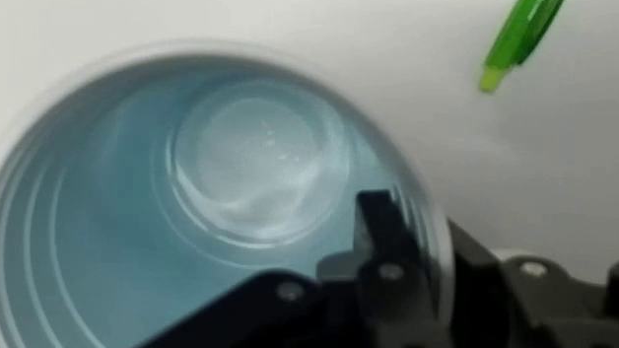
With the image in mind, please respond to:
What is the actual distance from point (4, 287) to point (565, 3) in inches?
8.89

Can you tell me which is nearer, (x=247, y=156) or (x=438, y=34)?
(x=247, y=156)

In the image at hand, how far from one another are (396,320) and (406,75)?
20.5 centimetres

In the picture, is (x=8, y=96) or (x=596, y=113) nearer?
(x=596, y=113)

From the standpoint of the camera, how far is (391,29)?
0.294 metres

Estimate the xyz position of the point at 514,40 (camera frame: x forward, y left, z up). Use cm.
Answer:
(28.7, -7.9, 5.2)

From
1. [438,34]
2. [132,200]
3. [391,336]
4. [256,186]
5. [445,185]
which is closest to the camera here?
[391,336]

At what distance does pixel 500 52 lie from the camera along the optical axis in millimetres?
290

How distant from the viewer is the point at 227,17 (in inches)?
11.80

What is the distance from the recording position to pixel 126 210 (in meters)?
0.214

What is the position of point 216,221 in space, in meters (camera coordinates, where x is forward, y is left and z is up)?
(0.236, 0.031, -0.016)

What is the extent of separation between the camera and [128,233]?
21.3cm

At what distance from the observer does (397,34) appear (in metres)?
0.295

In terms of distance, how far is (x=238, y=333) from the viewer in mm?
107

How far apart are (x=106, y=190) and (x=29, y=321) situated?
46mm

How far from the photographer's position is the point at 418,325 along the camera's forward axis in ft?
0.345

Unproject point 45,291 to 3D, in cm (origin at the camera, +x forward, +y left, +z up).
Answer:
(18.1, 6.7, -3.0)

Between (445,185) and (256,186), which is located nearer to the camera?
(256,186)

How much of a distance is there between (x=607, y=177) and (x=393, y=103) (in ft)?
0.305

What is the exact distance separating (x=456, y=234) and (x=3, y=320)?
10.6cm

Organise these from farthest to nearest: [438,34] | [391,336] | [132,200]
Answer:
1. [438,34]
2. [132,200]
3. [391,336]

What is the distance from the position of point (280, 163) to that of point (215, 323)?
0.131 meters

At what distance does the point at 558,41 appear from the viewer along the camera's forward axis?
28.9 cm
